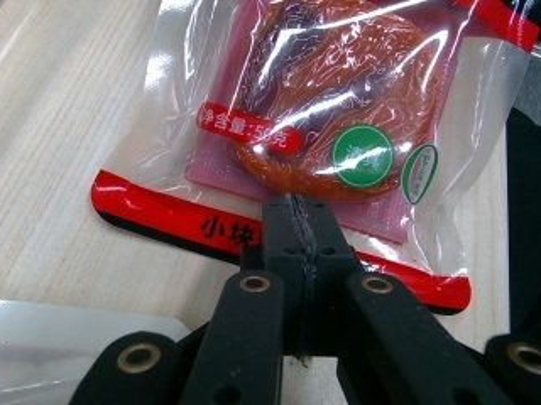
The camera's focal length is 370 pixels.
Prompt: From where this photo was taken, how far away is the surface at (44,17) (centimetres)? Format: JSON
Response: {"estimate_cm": 12.9}

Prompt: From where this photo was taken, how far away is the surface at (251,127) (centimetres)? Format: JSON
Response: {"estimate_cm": 10.5}

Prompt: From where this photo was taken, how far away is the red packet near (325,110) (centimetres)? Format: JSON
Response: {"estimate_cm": 10.6}

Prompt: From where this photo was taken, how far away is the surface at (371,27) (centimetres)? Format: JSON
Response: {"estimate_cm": 11.0}

